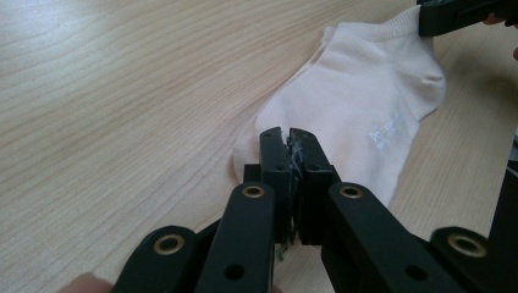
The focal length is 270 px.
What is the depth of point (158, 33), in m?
0.16
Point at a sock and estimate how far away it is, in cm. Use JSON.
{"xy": [358, 95], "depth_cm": 16.8}
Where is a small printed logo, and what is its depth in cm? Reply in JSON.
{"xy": [387, 131], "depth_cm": 15.8}
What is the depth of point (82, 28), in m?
0.15
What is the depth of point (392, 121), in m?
0.16
